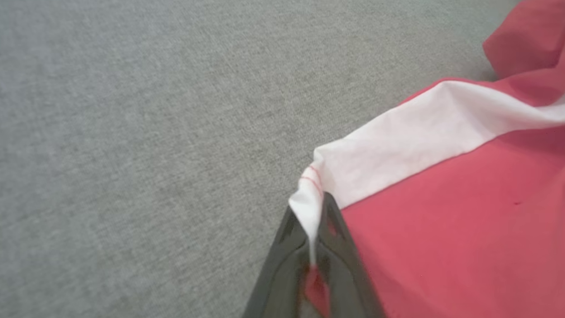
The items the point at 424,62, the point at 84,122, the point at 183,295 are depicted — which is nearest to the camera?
the point at 183,295

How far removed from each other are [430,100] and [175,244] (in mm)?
129

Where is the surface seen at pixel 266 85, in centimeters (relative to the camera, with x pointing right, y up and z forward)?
(-0.7, 3.3, 12.9)

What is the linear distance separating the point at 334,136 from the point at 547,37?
0.404ft

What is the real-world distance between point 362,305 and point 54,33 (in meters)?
0.159

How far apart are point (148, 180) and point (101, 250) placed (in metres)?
0.025

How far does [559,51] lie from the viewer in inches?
4.70

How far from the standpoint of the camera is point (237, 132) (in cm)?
11.3

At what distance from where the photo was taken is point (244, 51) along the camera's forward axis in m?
0.138

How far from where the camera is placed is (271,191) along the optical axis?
0.335ft

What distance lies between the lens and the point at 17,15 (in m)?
0.129

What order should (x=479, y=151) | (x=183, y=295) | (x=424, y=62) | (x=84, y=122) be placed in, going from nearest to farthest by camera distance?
(x=183, y=295), (x=84, y=122), (x=479, y=151), (x=424, y=62)

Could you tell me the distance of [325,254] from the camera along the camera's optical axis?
74 mm

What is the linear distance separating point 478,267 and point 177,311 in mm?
103

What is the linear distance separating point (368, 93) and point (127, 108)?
0.354ft

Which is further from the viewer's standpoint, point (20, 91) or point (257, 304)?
point (20, 91)

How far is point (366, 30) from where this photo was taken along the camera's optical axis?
169 mm

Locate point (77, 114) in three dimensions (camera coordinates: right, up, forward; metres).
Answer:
(-0.074, 0.016, 0.106)

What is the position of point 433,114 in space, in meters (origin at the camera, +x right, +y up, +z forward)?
(0.075, 0.022, 0.129)

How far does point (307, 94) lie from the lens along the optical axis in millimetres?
130

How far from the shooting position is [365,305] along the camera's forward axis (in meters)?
0.057

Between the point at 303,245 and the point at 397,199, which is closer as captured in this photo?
the point at 303,245

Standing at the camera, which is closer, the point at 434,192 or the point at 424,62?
the point at 434,192
